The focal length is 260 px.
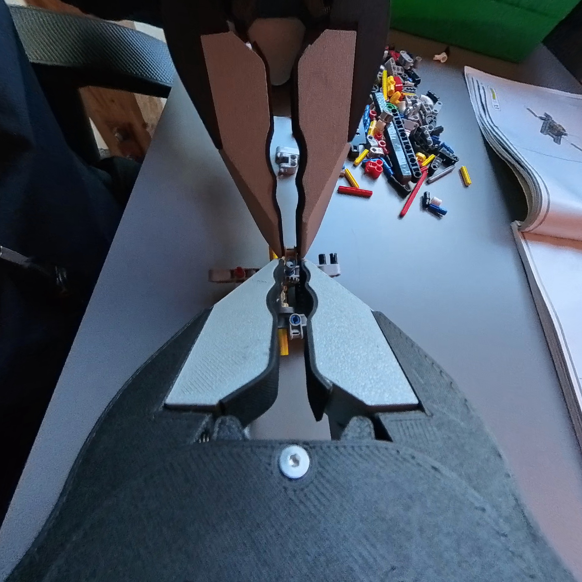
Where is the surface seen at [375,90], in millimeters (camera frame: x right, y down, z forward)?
(93, -223, 278)

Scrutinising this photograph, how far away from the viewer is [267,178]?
125 mm

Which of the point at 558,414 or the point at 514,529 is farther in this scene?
the point at 558,414

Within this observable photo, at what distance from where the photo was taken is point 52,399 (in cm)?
14.3

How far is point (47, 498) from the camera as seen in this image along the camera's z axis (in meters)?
0.128

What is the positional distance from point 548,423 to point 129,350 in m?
0.279

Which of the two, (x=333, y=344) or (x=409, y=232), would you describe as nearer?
(x=333, y=344)

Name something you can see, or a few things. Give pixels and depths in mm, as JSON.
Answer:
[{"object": "open instruction booklet", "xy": [564, 166], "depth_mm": 257}, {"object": "green box", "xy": [482, 15], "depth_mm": 317}, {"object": "lone grey connector", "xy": [286, 159], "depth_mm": 227}]

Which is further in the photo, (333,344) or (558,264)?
(558,264)

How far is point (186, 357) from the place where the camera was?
0.077 metres

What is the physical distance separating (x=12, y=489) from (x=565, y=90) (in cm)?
75.1

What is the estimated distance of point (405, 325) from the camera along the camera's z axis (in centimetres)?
18.8

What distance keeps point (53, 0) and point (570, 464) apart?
1.156 meters

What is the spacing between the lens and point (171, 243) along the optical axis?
18.7cm

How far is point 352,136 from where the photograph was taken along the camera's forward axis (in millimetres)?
120

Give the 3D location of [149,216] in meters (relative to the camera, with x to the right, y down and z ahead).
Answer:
(-0.107, -0.056, 0.193)

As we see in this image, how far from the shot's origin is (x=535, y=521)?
0.499 feet

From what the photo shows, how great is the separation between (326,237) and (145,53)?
0.291m
